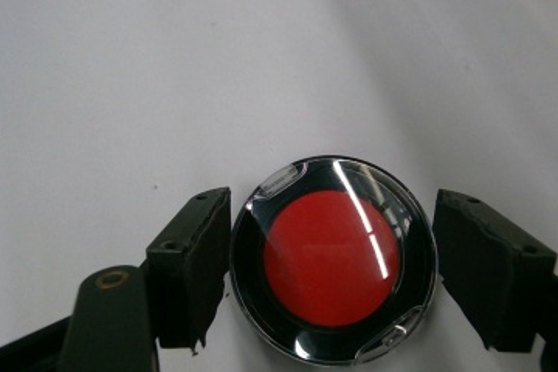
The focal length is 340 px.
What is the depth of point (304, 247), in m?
0.084
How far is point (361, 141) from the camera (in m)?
0.121
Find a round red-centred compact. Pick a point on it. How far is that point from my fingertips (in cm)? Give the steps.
Where the fingertips would meet: at (325, 205), depth ≈ 11.2 cm
Round red-centred compact: at (334, 259), depth ≈ 8.3 cm
Ahead = object depth - fingertip depth = 8.3 - 11.2 = -2.9 cm
Right of the fingertips ≈ 0.0 cm
Down from the fingertips ≈ 1.2 cm
Distance = √(ahead² + right² + down²) = √((-2.9)² + 0.0² + 1.2²) = 3.1 cm
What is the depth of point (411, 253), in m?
0.082
